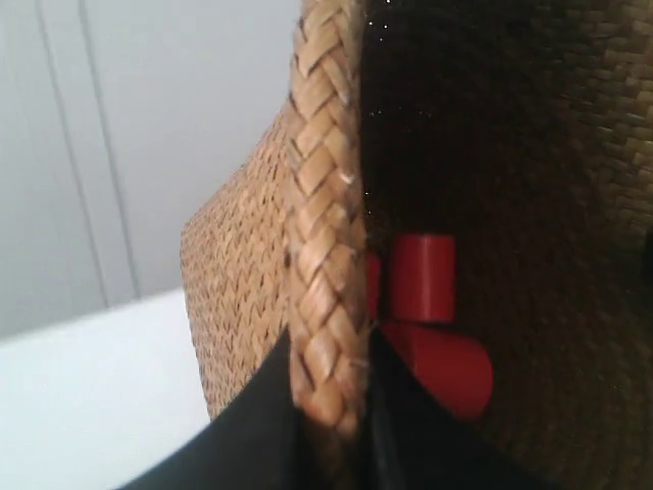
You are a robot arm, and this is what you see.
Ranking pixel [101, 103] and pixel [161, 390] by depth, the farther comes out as pixel [101, 103].
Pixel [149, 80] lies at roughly twenty-four inches from the camera.
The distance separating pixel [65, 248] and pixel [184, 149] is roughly eight inches.
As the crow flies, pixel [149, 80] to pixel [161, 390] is fourteen inches.
